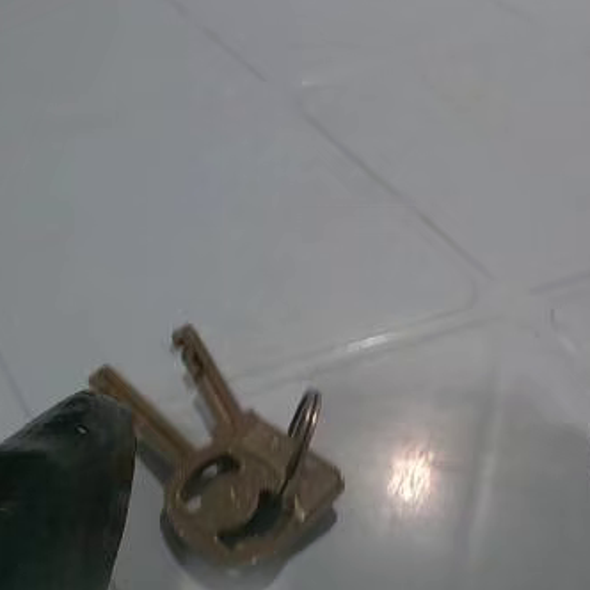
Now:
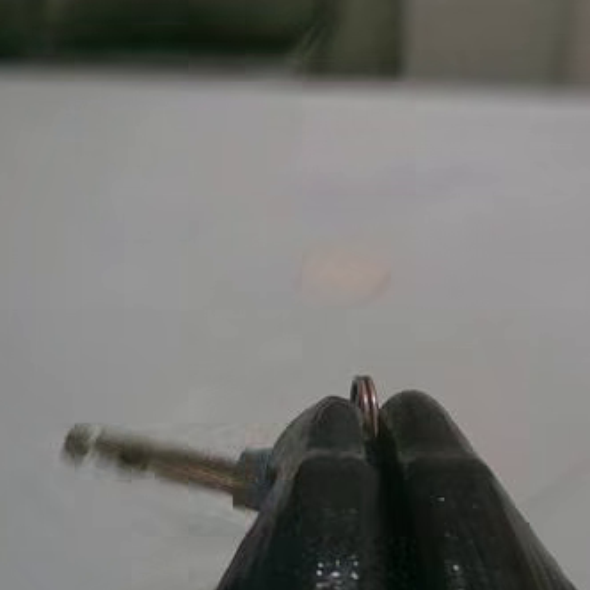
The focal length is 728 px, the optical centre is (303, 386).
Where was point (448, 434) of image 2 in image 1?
on the gripper
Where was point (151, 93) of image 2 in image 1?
out of view
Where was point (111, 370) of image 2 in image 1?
[320, 19]
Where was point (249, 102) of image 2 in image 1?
out of view
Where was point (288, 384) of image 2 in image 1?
[524, 56]
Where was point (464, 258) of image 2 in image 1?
out of view
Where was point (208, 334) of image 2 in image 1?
[430, 1]
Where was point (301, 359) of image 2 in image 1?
[539, 36]
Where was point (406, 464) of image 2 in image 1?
on the gripper
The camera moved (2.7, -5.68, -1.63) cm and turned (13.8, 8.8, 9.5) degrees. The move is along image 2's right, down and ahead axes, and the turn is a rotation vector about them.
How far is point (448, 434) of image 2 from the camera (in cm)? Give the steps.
Same point in image 1: it moves with the camera, so can't triangulate
Estimated depth ≈ 8.5 cm
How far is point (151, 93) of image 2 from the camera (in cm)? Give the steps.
Same point in image 1: out of view, so can't triangulate
Estimated depth ≈ 90.7 cm
